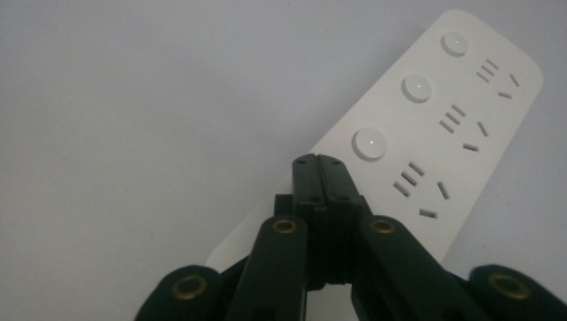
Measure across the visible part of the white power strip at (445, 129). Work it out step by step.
Actual size ≈ 6.8 cm
Endpoints: (379, 80), (494, 166)
Size in pixels = √((494 - 379)² + (166 - 80)²) = 144 px
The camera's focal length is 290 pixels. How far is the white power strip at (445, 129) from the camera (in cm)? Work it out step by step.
Depth = focal length × actual size / size in pixels = 290 × 6.8 / 144 = 13.7 cm
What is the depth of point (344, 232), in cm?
7.6
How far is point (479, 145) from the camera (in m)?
0.142
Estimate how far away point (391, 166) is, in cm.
13.0
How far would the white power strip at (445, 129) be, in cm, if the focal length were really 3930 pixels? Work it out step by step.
Depth = focal length × actual size / size in pixels = 3930 × 6.8 / 144 = 185.6 cm
